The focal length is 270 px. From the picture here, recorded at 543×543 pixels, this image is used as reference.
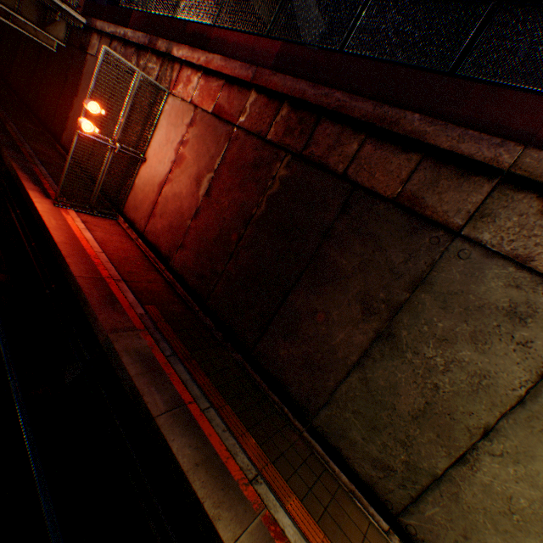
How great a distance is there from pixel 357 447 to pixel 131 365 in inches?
178

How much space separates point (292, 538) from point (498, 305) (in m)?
4.56

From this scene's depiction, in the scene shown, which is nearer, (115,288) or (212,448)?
(212,448)

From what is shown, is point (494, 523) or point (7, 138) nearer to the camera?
point (494, 523)

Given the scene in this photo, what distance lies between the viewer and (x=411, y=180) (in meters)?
4.91

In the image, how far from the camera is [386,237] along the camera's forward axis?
5.11 metres

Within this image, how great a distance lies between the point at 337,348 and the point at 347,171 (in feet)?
11.9

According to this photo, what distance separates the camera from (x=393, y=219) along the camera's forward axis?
5.07m

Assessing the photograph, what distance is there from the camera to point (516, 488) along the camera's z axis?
3.91 meters

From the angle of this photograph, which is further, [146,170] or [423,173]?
[146,170]

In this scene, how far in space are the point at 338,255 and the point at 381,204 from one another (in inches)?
49.4

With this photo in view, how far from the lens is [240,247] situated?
23.3 ft

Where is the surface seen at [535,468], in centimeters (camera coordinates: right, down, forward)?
(371, 277, 381)

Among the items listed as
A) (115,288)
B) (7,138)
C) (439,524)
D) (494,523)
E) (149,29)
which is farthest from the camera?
(7,138)

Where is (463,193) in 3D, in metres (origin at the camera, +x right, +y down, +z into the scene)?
(3.15, -1.29, 4.46)

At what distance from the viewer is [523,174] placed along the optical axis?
3.93 metres

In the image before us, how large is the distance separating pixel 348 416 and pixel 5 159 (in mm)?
14758

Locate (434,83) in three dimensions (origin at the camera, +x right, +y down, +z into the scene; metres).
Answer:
(2.99, -3.44, 4.98)

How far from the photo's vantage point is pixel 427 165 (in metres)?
4.78

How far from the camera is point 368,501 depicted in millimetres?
4879

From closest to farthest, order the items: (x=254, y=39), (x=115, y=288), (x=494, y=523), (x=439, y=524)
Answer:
(x=494, y=523)
(x=439, y=524)
(x=115, y=288)
(x=254, y=39)

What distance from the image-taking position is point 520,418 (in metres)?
3.94

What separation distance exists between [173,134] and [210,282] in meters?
5.33
